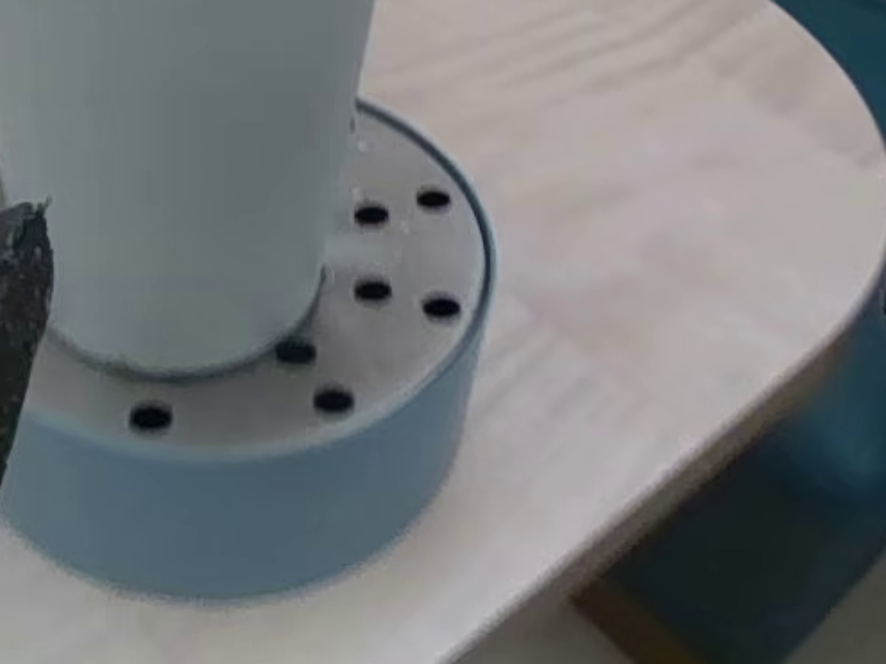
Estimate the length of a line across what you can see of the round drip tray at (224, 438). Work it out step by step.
Actual span ≈ 11.2 cm
Endpoints: (59, 562), (493, 237)
Span in pixels = √((493 - 59)² + (562 - 237)²) = 542 px
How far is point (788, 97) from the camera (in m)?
0.390
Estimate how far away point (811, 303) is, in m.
0.319
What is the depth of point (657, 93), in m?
0.383
